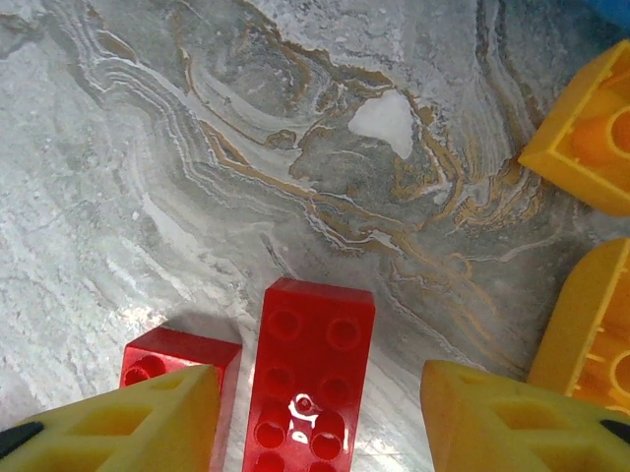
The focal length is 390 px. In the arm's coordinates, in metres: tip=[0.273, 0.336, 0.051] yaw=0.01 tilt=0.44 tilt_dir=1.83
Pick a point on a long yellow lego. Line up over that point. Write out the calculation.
Long yellow lego: pixel (578, 149)
Going straight down, the gripper lands at: (326, 362)
Gap right in the picture ≈ 0.067 m
Gap up in the picture ≈ 0.056 m
Picture right, in the arm's axes = (cos(yaw), sin(yaw)) = (cos(0.01), sin(0.01)) = (1.000, 0.010)
Picture up, in the arm's axes = (-sin(yaw), cos(yaw)) = (-0.010, 1.000)
Move = gap right × picture right + gap up × picture up = 0.067 × (1.000, 0.010) + 0.056 × (-0.010, 1.000) = (0.066, 0.057) m
Target = tip + move = (0.273, 0.336) + (0.066, 0.057) = (0.339, 0.393) m
Length of the move = √(0.066² + 0.057²) = 0.087 m
Lined up to begin with (within 0.02 m)? 0.087 ≥ 0.02, so no
